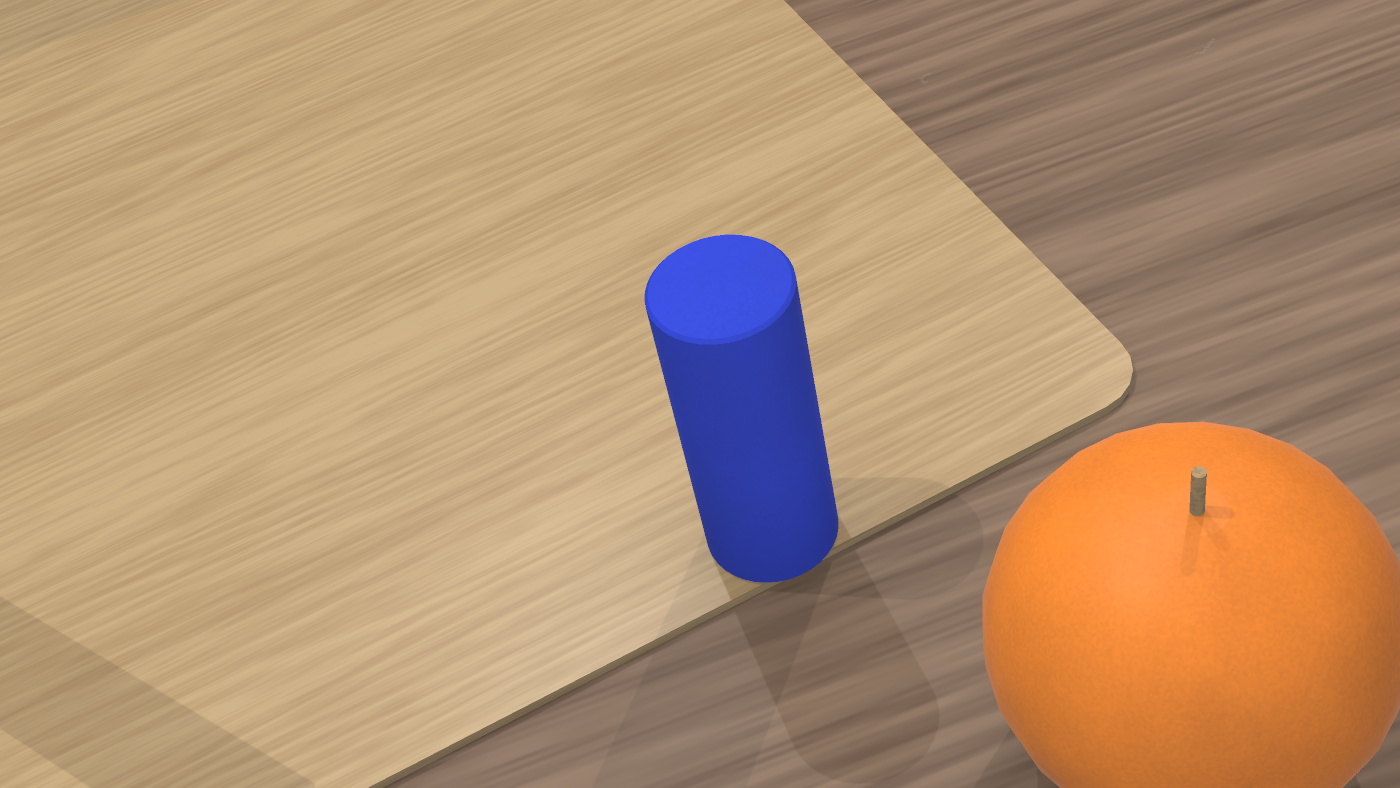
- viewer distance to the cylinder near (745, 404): 362 mm
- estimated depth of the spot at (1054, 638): 321 mm
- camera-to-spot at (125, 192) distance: 529 mm
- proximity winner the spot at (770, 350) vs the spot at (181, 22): the spot at (770, 350)
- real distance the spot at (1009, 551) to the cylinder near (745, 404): 58 mm
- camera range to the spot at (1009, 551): 338 mm
